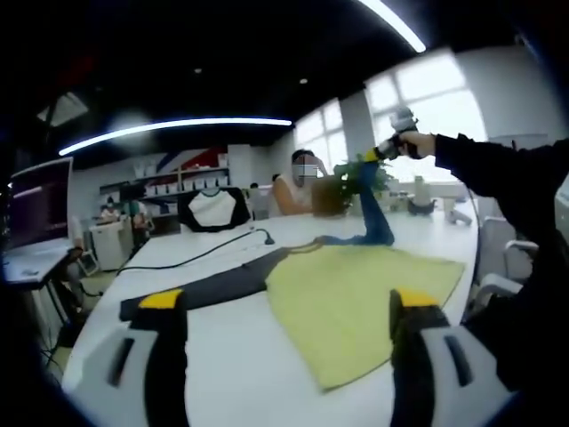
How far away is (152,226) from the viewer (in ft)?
11.769

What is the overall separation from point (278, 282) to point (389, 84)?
307.5cm

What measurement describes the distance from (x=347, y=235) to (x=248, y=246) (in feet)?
1.165

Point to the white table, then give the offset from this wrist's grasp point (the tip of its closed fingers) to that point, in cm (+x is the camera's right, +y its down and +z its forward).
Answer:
(212, 356), offset (-8.9, 12.3, 3.2)

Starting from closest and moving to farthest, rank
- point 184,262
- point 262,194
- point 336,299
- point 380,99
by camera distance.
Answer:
point 336,299 → point 184,262 → point 262,194 → point 380,99

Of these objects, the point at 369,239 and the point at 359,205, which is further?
the point at 359,205

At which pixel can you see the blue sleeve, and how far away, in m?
[373, 213], 0.487 m

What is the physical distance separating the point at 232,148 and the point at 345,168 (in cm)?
482.8

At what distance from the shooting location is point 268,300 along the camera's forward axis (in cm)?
29.1

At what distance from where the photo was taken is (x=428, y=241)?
438mm

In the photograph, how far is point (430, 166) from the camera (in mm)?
1857

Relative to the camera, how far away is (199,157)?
474.8 centimetres

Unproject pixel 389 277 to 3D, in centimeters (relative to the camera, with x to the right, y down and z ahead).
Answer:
(19.0, 12.8, 30.0)

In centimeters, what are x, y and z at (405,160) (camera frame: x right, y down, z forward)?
(163.0, -70.4, 217.8)

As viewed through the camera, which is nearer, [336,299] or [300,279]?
[336,299]

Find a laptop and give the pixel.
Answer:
[41, 209]

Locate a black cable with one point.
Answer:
[200,257]

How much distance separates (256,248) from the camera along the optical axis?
1.975 ft

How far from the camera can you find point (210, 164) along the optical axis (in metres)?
4.849

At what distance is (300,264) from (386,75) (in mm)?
3096

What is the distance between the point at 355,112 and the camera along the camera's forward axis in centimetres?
273.5
